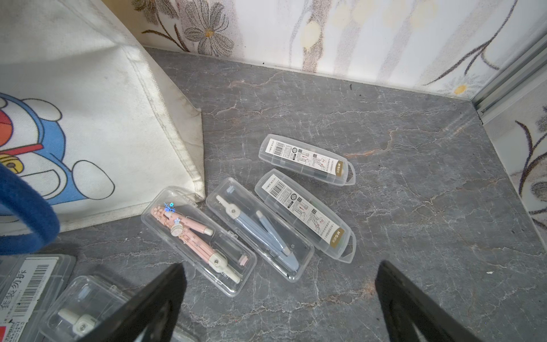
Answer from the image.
how far the pink compass case at (198, 240) from gripper fingers
(Unit: m) Answer in a sentence.
=> The Euclidean distance from the gripper fingertips to the pink compass case at (198, 240) is 0.158 metres.
Looking at the image, does the blue compass case at (257, 230) sit to the right of the end effector?
=> Nope
How far does the hand have to reach forward to get level with the blue compass case at (257, 230) in m? Answer in a sentence.
=> Moving straight along its axis, the tool tip reaches the level of the blue compass case at (257, 230) after 0.115 metres.
